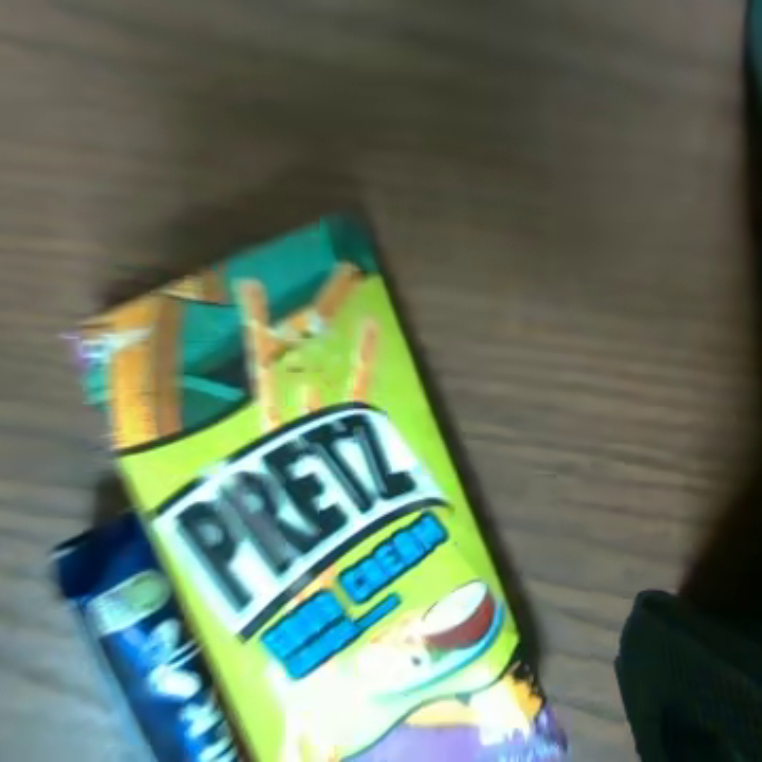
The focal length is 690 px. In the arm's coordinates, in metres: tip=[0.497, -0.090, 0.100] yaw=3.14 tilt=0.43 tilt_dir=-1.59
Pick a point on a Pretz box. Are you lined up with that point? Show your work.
Pretz box: at (307, 532)
Going straight down, the gripper lands at: (283, 511)
Offset right in the image: about 0.006 m
Offset up in the image: about -0.005 m
Image right, in the arm's axes = (cos(yaw), sin(yaw)) = (cos(3.14), sin(3.14)) = (-1.000, 0.002)
Image up, in the arm's axes = (-sin(yaw), cos(yaw)) = (-0.002, -1.000)
Move = offset right * image right + offset up * image up = 0.006 * (-1.000, 0.002) + (-0.005) * (-0.002, -1.000) = (-0.006, 0.005) m
Target = tip + move = (0.497, -0.090) + (-0.006, 0.005) = (0.491, -0.085) m
Distance to move = sqrt((-0.006)^2 + 0.005^2) = 0.008 m
Lined up (within 0.02 m)? 0.008 < 0.02, so yes
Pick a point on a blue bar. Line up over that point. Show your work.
Blue bar: at (140, 661)
Going straight down, the gripper lands at: (283, 511)
Offset right in the image: about -0.036 m
Offset up in the image: about -0.041 m
Image right, in the arm's axes = (cos(yaw), sin(yaw)) = (cos(3.14), sin(3.14)) = (-1.000, 0.002)
Image up, in the arm's axes = (-sin(yaw), cos(yaw)) = (-0.002, -1.000)
Move = offset right * image right + offset up * image up = -0.036 * (-1.000, 0.002) + (-0.041) * (-0.002, -1.000) = (0.036, 0.041) m
Target = tip + move = (0.497, -0.090) + (0.036, 0.041) = (0.533, -0.049) m
Distance to move = sqrt(0.036^2 + 0.041^2) = 0.055 m
Lined up before moving (within 0.02 m)? 0.055 >= 0.02, so no
